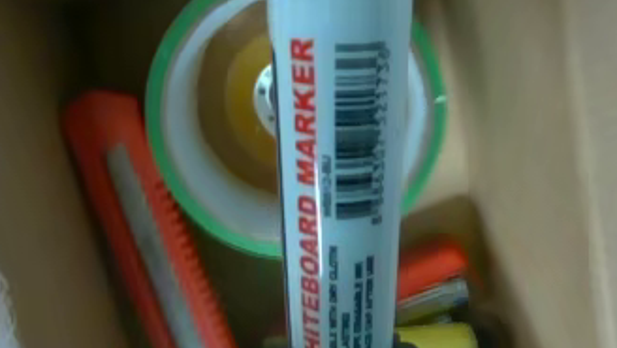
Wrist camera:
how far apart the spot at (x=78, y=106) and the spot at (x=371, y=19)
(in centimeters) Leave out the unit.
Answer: 15.2
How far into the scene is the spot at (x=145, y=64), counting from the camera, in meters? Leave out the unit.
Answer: 0.223
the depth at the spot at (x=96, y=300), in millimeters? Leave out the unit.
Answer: 193
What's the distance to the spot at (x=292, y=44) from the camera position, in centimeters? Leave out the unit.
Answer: 6.4
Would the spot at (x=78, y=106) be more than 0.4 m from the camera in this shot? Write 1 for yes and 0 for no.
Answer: 0
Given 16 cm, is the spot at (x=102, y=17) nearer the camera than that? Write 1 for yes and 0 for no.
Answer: 0
